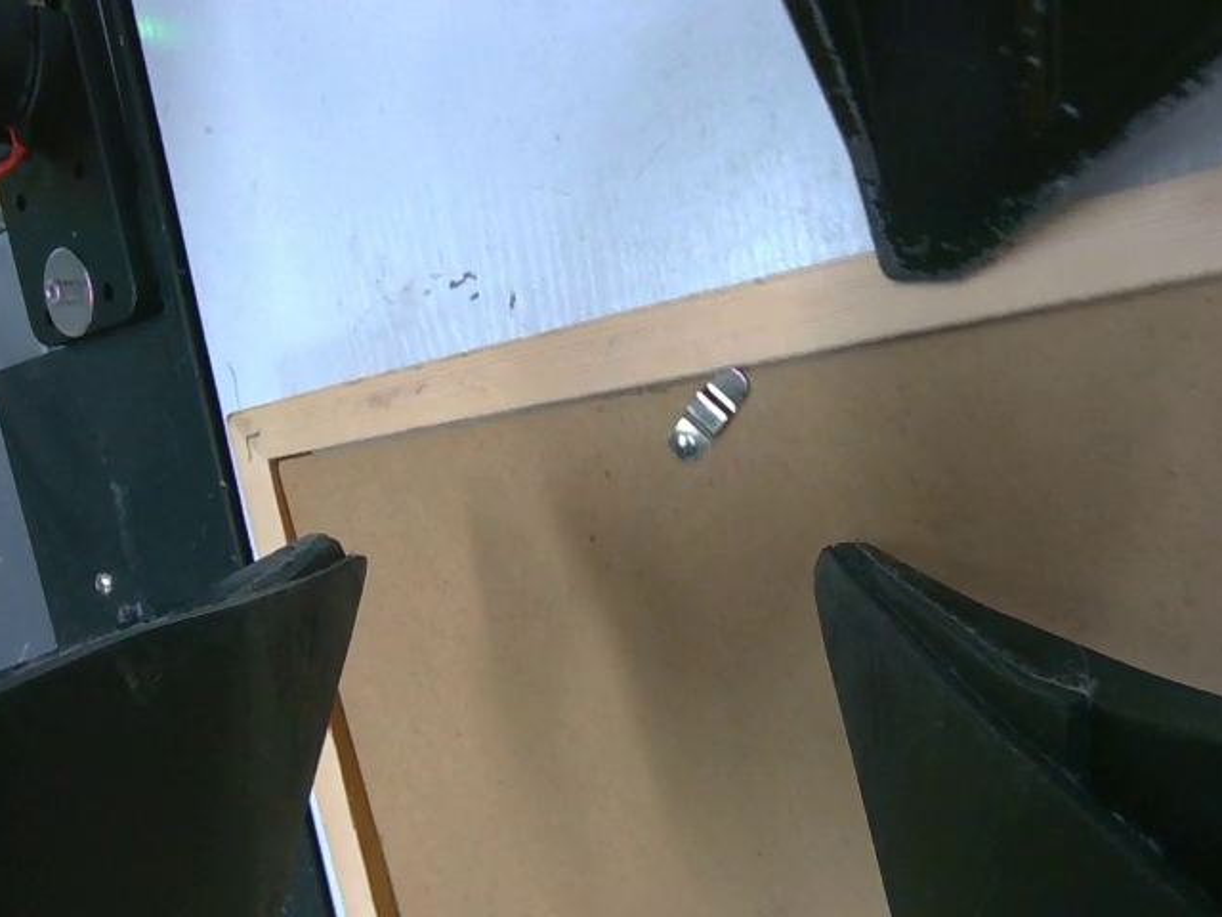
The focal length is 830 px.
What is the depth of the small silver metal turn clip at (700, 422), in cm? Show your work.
Actual span ≈ 2.2 cm
Edges: (676, 454), (741, 371)
Apparent span = √((741 − 676)² + (454 − 371)²) = 105 px
Distance = focal length × actual span / apparent span = 830 × 2.2 / 105 = 17.4 cm
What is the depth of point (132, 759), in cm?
7.9
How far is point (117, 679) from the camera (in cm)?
8.3
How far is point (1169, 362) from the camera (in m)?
0.13
